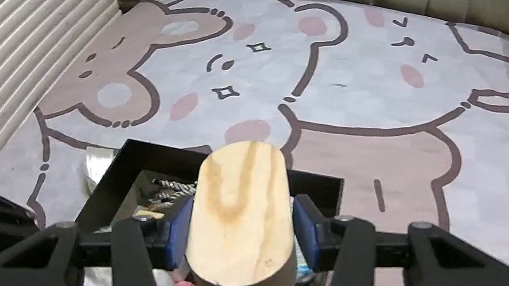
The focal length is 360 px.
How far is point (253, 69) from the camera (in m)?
0.469
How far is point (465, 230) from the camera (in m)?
0.274
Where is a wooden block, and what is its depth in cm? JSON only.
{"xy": [239, 253], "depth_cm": 10.0}
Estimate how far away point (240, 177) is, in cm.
12.5
